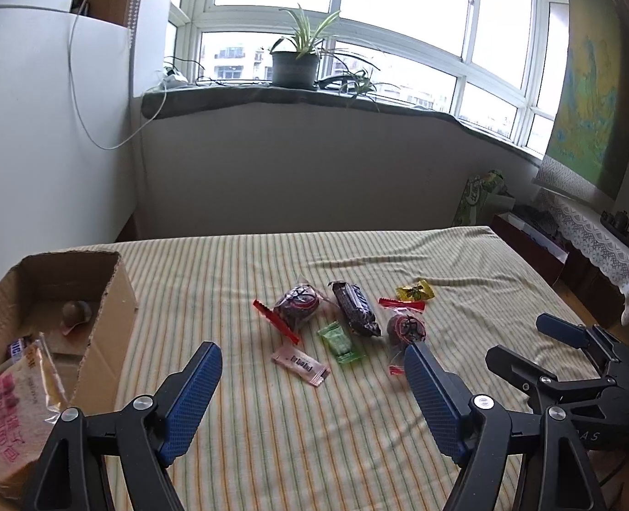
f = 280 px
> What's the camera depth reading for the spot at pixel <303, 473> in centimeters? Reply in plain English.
Looking through the camera, the spot at pixel <303, 473> is about 14.8 cm away.
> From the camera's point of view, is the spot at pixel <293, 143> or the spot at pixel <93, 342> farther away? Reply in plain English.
Of the pair the spot at pixel <93, 342> and the spot at pixel <293, 143>, the one farther out is the spot at pixel <293, 143>.
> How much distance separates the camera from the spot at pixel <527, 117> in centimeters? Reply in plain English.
The distance between the lens and the spot at pixel <527, 117> is 154.0 cm.
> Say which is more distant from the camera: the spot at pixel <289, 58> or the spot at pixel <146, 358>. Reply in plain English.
Of the spot at pixel <289, 58> and the spot at pixel <146, 358>, the one with the larger depth is the spot at pixel <289, 58>.
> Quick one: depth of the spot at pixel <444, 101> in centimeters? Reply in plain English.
The picture puts the spot at pixel <444, 101> at a depth of 148.3 cm.
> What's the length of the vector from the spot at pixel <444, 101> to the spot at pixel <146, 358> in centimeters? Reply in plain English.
Between the spot at pixel <444, 101> and the spot at pixel <146, 358>, the distance is 194.9 cm.
